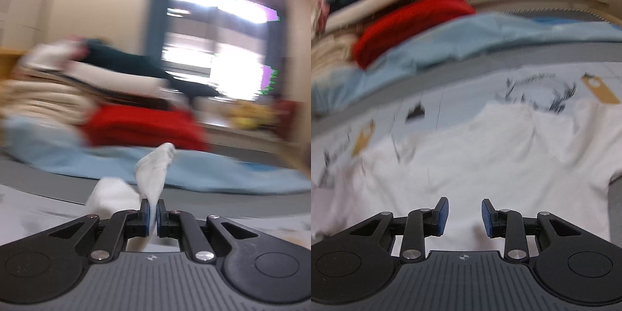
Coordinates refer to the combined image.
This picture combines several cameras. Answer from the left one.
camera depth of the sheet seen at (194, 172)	0.70 m
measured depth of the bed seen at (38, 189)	0.53 m
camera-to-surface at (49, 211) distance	0.44 m
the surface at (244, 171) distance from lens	0.75 m
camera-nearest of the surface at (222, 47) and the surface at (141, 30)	The surface at (141, 30)
